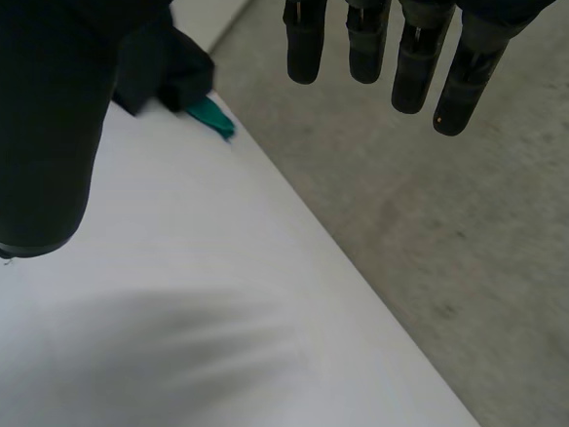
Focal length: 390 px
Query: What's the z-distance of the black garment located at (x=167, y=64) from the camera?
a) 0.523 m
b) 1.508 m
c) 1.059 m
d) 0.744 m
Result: a
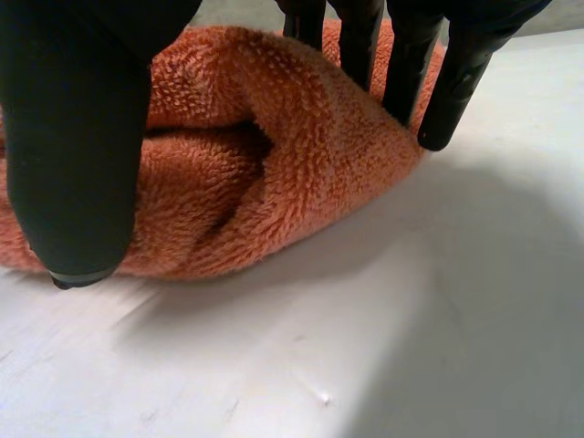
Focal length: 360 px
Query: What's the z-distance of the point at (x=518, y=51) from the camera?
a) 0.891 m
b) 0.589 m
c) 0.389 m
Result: c
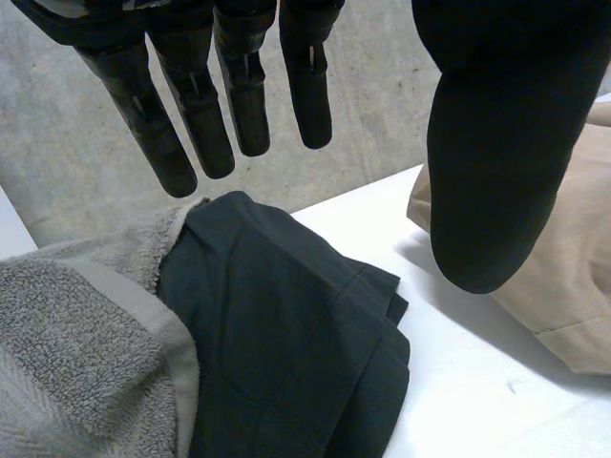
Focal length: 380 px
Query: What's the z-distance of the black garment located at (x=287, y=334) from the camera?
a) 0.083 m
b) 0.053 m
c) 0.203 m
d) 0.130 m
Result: c
